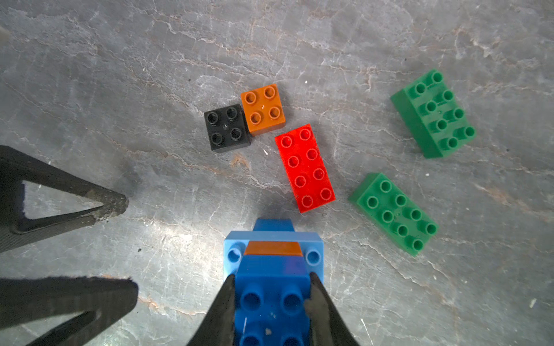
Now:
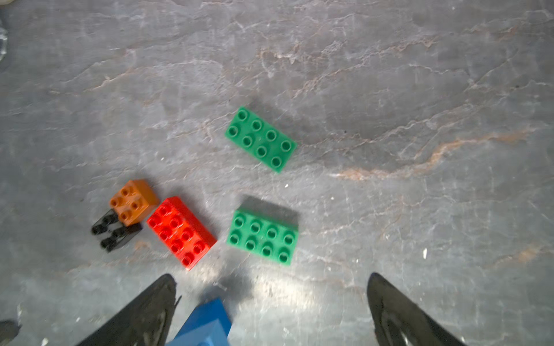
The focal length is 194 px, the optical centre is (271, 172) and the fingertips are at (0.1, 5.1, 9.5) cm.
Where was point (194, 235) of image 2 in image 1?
[326, 177]
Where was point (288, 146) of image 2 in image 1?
[471, 133]
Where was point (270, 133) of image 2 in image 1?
[458, 111]
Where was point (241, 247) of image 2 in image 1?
[372, 215]
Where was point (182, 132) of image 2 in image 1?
[341, 65]
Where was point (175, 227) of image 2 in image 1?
[310, 159]
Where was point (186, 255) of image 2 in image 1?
[310, 195]
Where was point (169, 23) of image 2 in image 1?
out of view
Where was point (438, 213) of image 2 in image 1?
out of view
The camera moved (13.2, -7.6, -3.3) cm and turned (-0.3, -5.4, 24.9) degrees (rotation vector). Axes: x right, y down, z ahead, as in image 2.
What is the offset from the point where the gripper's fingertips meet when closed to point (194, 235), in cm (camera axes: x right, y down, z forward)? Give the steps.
Same point in image 1: (326, 177)
Lens distortion: small
Without the rotation = (326, 177) rotated by (0.3, 5.4, -24.9) degrees = (342, 148)
Shift in x = 342 - 194 = 148 px
Pixels from centre = 342 - 271 = 71 px
Depth = (focal length · move right - pixels from centre · move ahead) / shift = (194 · 13.2 - 71 · (-3.3)) / 148 = (2560.8 - (-234.3)) / 148 = 2795.1 / 148 = 18.9 cm
Right of the camera ≈ -7.5 cm
Down from the camera ≈ 5.7 cm
From the fingertips = (right, down, depth) - fingertips = (-7.5, 5.7, 18.9) - (0.1, 5.1, 9.5) = (-7.6, 0.6, 9.4) cm
Is that point where the fingertips would close? no
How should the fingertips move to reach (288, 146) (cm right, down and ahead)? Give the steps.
Same point in image 1: (471, 133)
Lens distortion: small
Without the rotation = (471, 133) rotated by (0.3, 5.4, -24.9) degrees = (472, 34)
Shift in x = 472 - 288 = 184 px
Pixels from centre = 472 - 271 = 201 px
Depth = (focal length · move right - pixels from centre · move ahead) / shift = (194 · 13.2 - 201 · (-3.3)) / 184 = (2560.8 - (-663.3)) / 184 = 3224.1 / 184 = 17.5 cm
Right of the camera = (x - centre x) · depth / focal length = (288 - 271) · 17.5 / 194 = 1.5 cm
Down from the camera = (y - centre y) · depth / focal length = (146 - 172) · 17.5 / 194 = -2.3 cm
From the fingertips = (right, down, depth) - fingertips = (1.5, -2.3, 17.5) - (0.1, 5.1, 9.5) = (1.4, -7.4, 8.0) cm
Is that point where the fingertips would close? no
